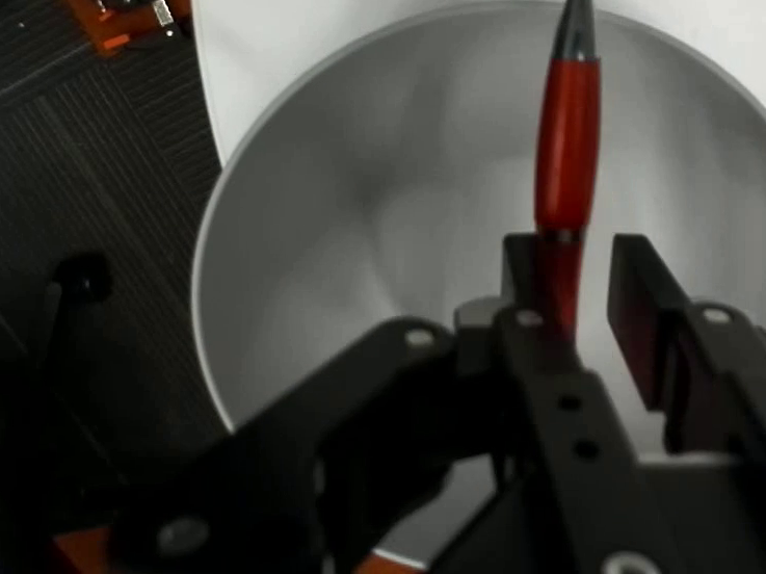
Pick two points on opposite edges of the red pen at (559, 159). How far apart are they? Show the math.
Real size ≈ 1.3 cm
Endpoints: (537, 158), (597, 163)
Apparent size = √((597 - 537)² + (163 - 158)²) = 60 px
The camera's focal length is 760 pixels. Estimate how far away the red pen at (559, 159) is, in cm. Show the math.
Distance = focal length · real size / apparent size = 760 · 1.3 / 60 = 16.5 cm
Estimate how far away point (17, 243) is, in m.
1.088
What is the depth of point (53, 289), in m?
1.036
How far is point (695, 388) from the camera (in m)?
0.117
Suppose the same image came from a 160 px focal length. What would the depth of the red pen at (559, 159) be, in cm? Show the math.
Distance = focal length · real size / apparent size = 160 · 1.3 / 60 = 3.5 cm
